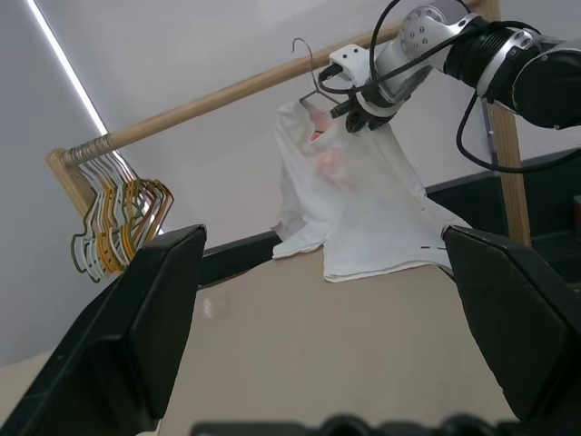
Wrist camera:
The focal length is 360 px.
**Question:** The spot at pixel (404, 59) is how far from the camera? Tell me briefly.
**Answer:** Its depth is about 39.4 cm.

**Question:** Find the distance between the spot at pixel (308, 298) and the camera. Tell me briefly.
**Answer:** That's 53.5 cm.

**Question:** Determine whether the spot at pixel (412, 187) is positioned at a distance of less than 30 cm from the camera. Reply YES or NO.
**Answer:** NO

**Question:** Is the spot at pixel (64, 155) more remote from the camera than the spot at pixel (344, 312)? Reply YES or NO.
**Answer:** YES

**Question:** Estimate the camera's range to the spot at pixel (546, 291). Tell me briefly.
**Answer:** Looks like 6.7 cm.

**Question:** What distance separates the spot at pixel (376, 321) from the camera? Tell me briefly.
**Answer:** I'd estimate 43.9 cm.

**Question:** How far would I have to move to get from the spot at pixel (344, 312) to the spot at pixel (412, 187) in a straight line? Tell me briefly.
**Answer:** Somewhere around 22.5 cm.

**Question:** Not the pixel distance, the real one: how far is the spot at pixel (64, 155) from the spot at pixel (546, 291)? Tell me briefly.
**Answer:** I'd say 69.3 cm.

